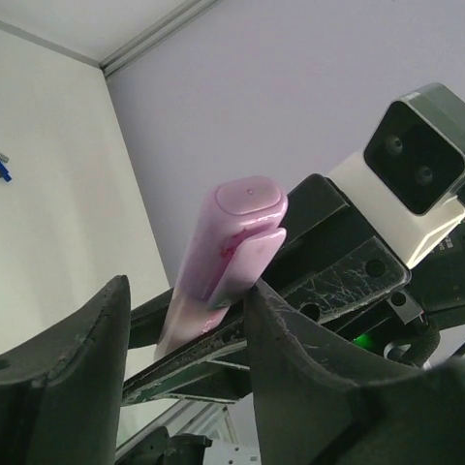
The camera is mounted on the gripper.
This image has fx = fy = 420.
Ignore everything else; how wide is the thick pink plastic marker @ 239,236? Approximately 2.3 cm
